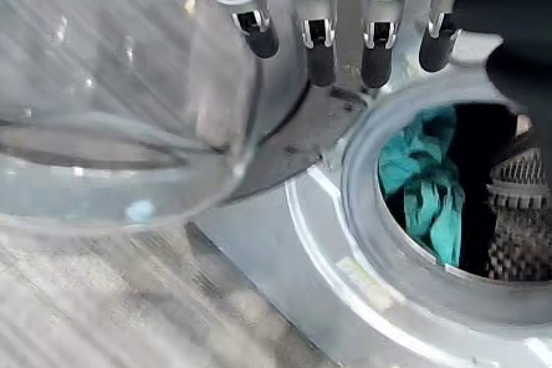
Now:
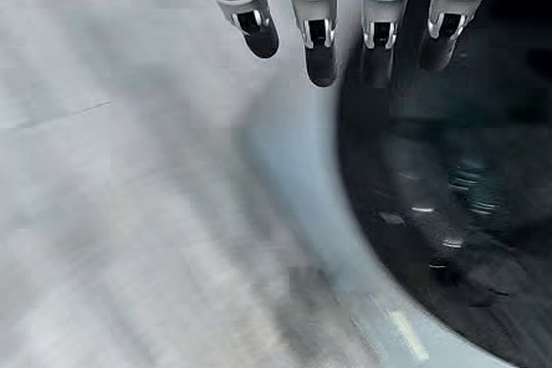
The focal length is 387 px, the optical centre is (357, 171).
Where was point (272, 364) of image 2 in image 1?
out of view
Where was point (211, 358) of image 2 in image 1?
out of view
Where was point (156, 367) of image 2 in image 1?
out of view
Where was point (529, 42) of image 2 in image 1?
on the gripper
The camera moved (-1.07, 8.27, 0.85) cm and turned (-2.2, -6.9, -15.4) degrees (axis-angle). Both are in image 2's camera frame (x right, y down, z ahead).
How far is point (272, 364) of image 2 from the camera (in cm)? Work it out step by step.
Same point in image 1: out of view, so can't triangulate
Depth ≈ 64.3 cm
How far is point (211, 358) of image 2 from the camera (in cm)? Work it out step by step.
Same point in image 1: out of view, so can't triangulate
Depth ≈ 59.4 cm
